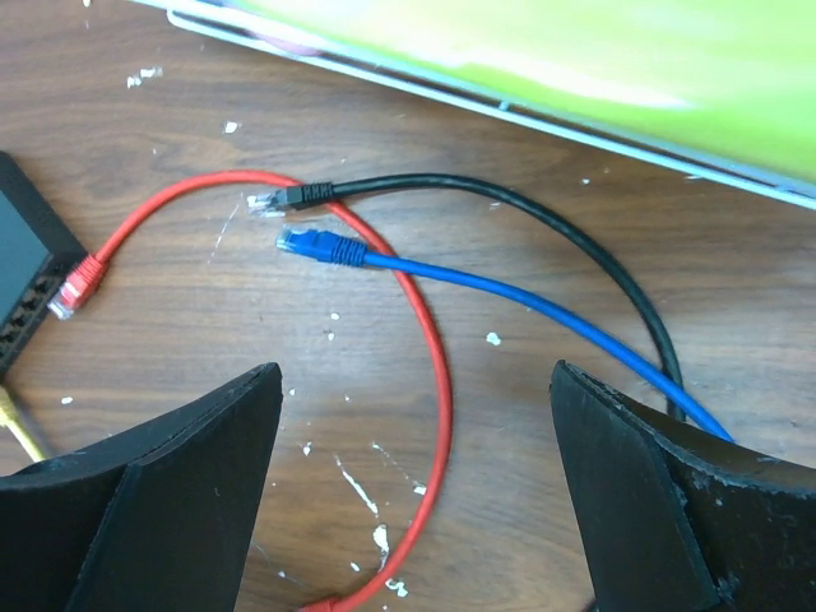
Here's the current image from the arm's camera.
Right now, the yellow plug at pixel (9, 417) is 31.2 centimeters from the gripper tips.
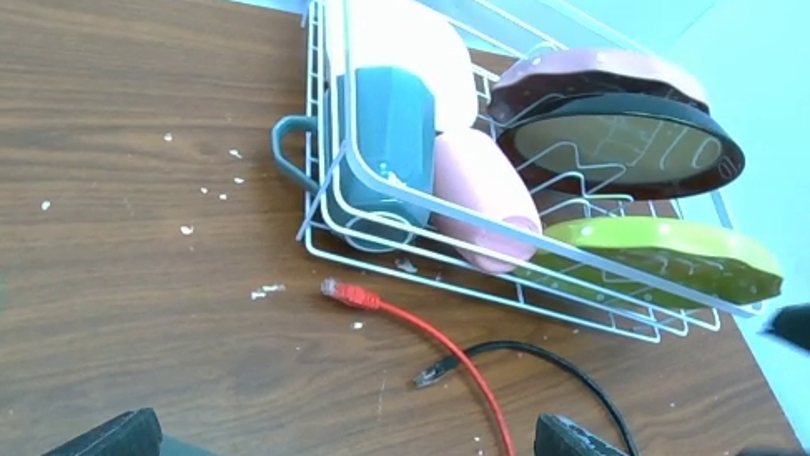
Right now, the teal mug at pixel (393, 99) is 33.5 centimeters from the gripper tips.
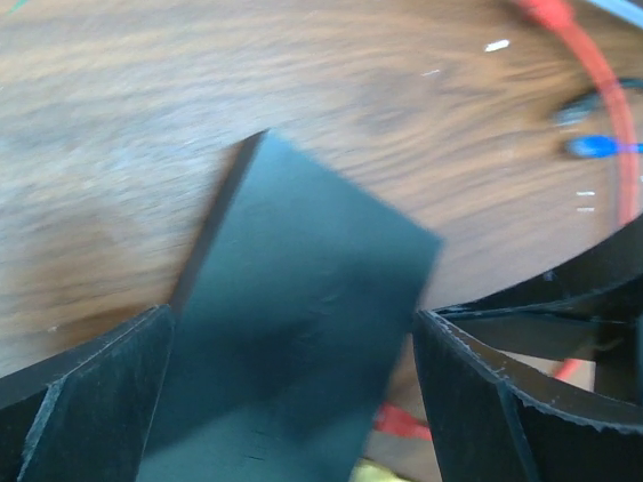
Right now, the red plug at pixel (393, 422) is 9.8 centimeters from the gripper tips.
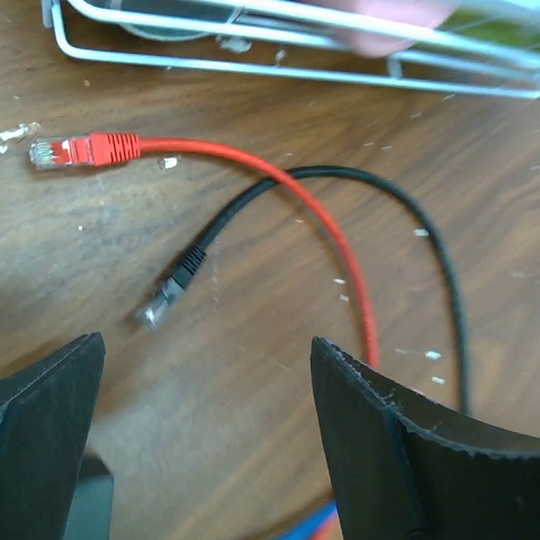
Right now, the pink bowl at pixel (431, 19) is 15.6 centimeters from the gripper tips.
